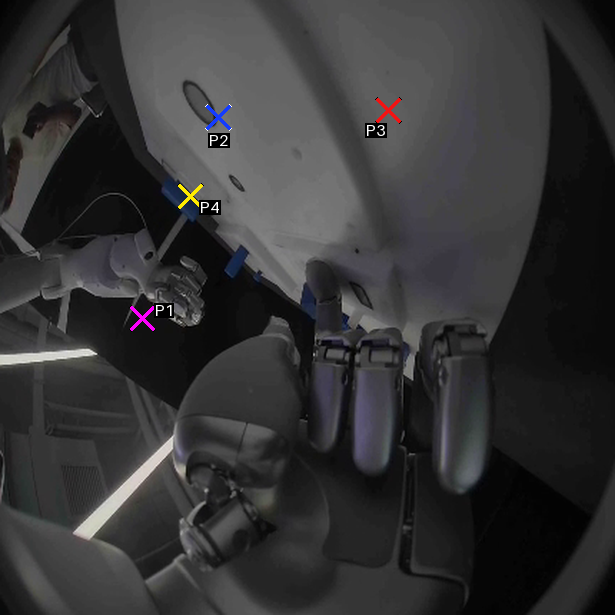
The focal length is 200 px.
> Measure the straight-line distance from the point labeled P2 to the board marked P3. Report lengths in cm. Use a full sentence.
The vector from the point labeled P2 to the board marked P3 has a length of 7.2 cm.
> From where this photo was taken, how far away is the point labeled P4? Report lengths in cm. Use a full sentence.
From where the picture was taken, the point labeled P4 is about 21.7 cm away.
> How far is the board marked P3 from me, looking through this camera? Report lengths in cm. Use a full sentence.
The range from the camera to the board marked P3 is 3.8 cm.
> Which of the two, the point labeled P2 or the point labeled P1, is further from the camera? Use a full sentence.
Of the point labeled P2 and the point labeled P1, the camera is farther from the point labeled P1.
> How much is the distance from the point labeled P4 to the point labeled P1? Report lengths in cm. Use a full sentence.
The point labeled P1 lies at a distance from the point labeled P4 of about 128.3 cm.
